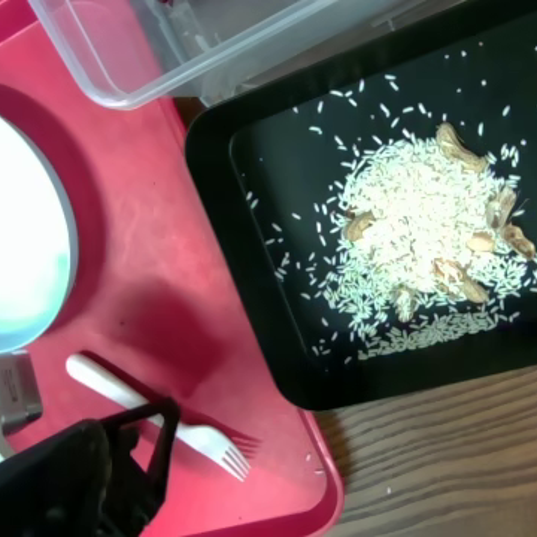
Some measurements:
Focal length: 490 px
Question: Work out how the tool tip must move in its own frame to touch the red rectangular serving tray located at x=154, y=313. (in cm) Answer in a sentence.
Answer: Go 13 cm left, 10 cm down and 22 cm forward.

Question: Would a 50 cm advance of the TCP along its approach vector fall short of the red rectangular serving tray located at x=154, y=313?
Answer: no

